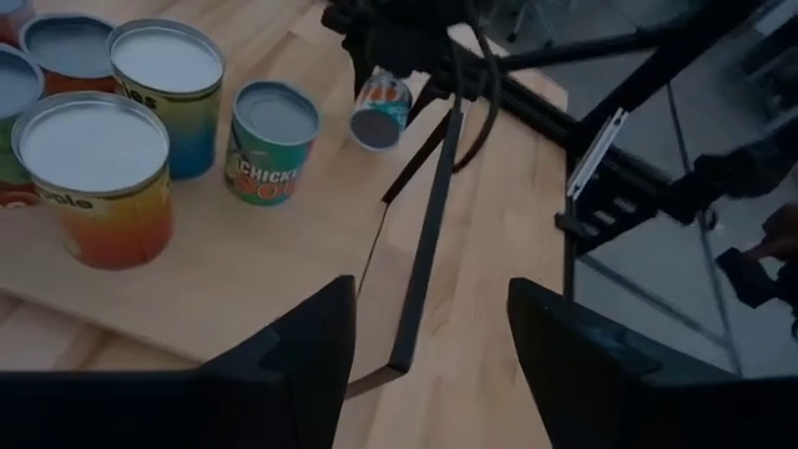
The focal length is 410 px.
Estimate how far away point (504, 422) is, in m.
0.399
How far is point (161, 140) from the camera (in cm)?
23.6
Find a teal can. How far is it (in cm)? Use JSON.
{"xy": [276, 114], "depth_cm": 30.5}
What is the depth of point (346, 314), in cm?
8.8
